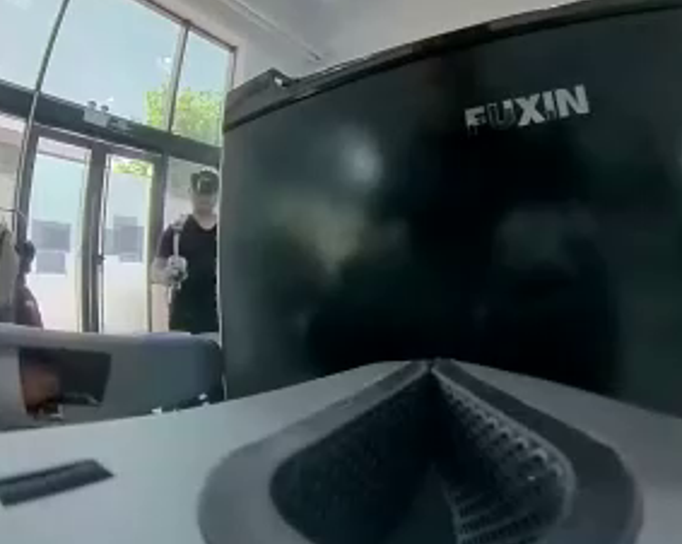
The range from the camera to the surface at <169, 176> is 4.4 m.
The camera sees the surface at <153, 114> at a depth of 4.2 m.
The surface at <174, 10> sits 4.1 m from the camera.
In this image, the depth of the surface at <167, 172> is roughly 4.4 m.
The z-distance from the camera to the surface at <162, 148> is 4.3 m.
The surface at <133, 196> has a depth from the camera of 4.2 m.
